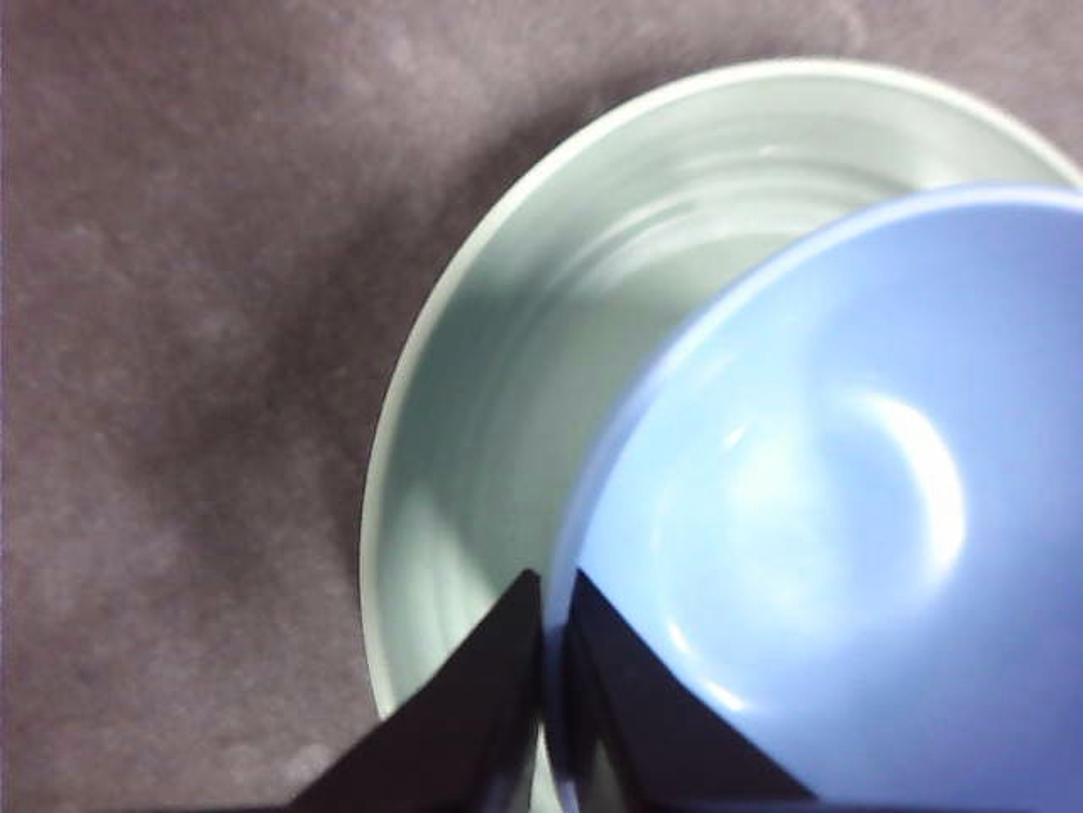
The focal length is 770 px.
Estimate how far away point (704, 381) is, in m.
0.15
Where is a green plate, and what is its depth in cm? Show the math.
Position in the image: (723, 165)
Opposite edges: (363, 513), (931, 80)
Span in pixels = √((931 − 363)² + (513 − 80)²) = 714 px
True span ≈ 14.9 cm
Depth = focal length × true span ÷ span in pixels = 770 × 14.9 ÷ 714 = 16.1 cm
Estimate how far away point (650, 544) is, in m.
0.16
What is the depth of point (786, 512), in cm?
16.7
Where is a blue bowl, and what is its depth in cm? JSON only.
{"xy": [830, 500], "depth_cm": 16.7}
